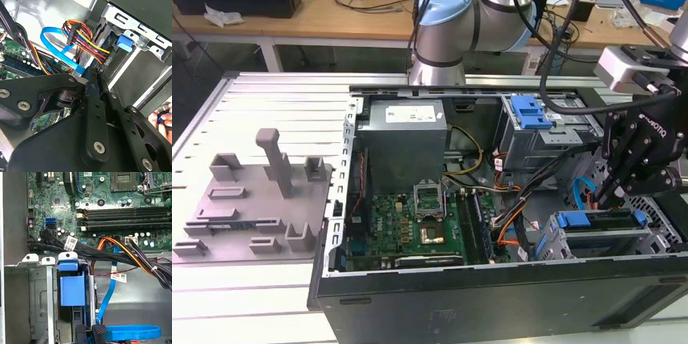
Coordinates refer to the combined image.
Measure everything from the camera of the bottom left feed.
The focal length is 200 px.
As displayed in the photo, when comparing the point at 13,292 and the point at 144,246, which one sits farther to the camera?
the point at 144,246

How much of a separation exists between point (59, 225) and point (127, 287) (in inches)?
5.97

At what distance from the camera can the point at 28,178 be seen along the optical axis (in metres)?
0.328

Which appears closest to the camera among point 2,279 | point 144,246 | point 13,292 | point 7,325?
point 2,279

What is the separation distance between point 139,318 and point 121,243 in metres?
0.138

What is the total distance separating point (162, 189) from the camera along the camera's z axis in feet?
1.063

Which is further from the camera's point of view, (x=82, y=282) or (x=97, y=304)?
(x=97, y=304)

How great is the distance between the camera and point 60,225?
1.062 ft

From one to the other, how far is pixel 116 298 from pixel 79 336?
0.205 metres

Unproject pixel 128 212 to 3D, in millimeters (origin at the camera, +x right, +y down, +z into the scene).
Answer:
(66, -72, 317)

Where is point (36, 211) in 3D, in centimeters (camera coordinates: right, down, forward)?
(-8.1, -7.7, 32.6)

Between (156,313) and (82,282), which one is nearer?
(82,282)

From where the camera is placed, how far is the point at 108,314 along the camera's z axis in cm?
33.3

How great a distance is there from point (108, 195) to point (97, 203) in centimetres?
2.3

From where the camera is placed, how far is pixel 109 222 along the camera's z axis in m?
0.316

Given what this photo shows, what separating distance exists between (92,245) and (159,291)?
135 millimetres

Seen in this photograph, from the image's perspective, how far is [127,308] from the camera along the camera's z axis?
1.096 feet

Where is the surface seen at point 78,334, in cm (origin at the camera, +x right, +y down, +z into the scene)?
(-0.6, 5.4, 14.2)

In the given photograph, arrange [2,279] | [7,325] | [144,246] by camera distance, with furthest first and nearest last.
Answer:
[144,246] > [7,325] > [2,279]

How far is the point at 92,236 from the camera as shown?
0.321 metres

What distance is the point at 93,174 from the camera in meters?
0.330

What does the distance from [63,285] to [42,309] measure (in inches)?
6.75

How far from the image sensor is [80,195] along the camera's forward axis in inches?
12.89
